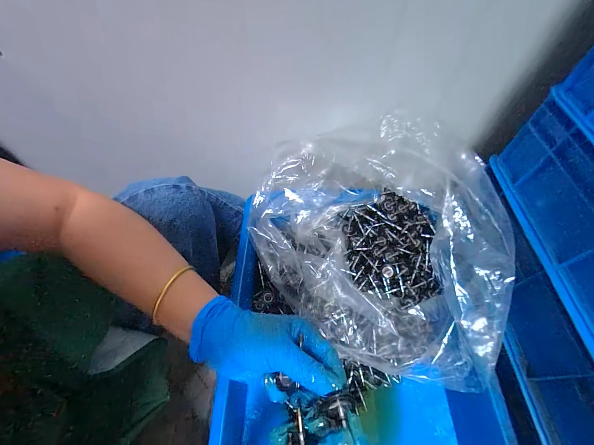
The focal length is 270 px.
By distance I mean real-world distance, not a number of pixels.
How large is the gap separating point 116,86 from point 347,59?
0.354 meters

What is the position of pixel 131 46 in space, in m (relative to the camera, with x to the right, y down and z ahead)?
(-0.209, -0.223, 0.337)

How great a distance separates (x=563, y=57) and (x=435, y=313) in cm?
41.2

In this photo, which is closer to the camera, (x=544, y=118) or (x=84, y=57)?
(x=544, y=118)

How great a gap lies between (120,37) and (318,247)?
0.415 meters

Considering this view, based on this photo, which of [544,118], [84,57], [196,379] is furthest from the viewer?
[196,379]

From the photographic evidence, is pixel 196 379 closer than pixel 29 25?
No

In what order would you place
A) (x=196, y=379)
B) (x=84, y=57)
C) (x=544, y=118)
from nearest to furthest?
1. (x=544, y=118)
2. (x=84, y=57)
3. (x=196, y=379)

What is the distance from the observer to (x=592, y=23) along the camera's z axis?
1.135ft

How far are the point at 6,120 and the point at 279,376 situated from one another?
62.9cm

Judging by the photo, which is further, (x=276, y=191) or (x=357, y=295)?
(x=276, y=191)

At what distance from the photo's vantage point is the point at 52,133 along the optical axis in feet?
1.601

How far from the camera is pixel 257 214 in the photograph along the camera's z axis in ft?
1.462

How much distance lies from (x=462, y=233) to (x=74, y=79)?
1.965 feet

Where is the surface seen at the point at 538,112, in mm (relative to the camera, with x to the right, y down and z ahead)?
(298, -136, 329)

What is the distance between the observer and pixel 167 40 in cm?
30.4

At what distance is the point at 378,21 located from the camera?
27.5 cm

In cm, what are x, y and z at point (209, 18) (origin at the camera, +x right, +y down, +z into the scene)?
(-8.0, -18.7, 24.3)

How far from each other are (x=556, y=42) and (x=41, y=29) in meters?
0.697

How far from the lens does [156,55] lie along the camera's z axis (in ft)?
1.105

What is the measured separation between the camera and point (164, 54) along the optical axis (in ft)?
1.092

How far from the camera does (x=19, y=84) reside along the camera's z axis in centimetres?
42.0

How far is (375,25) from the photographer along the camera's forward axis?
277 mm
